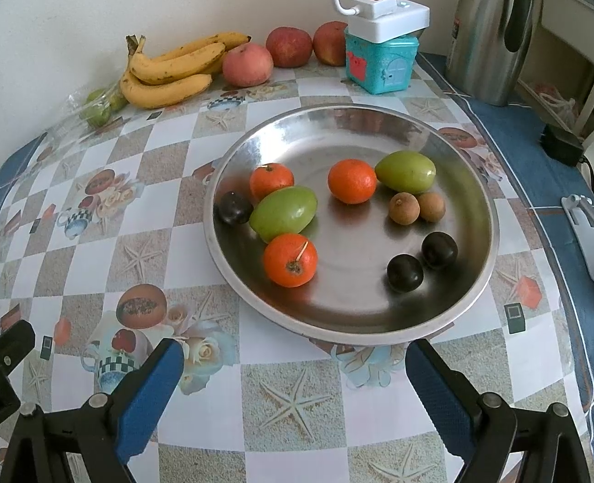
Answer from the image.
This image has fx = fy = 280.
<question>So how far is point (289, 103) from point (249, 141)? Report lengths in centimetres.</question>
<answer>approximately 11.6 centimetres</answer>
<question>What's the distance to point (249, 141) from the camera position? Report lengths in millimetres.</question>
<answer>approximately 241 millimetres</answer>
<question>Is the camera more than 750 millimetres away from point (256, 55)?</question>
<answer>no</answer>
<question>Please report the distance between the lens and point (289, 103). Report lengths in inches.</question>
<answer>approximately 12.5 inches</answer>
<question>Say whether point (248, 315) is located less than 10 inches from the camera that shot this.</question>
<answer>yes</answer>
